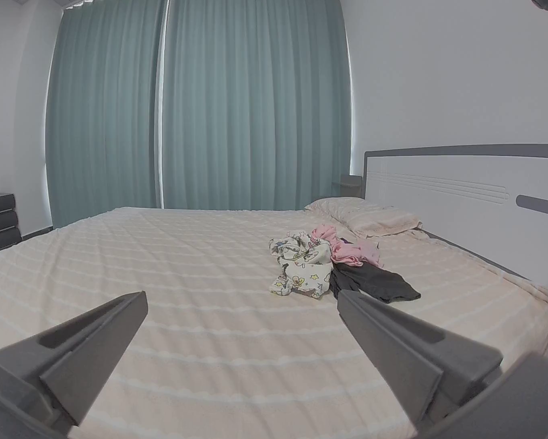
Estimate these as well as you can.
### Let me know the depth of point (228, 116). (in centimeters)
166.6 centimeters

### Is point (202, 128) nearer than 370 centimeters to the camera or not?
Yes

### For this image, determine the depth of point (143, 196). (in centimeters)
175.3 centimeters

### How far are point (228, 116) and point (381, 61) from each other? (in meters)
1.324 meters

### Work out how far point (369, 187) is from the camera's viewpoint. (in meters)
1.542 meters

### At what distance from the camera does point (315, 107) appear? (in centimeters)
174.7 centimeters

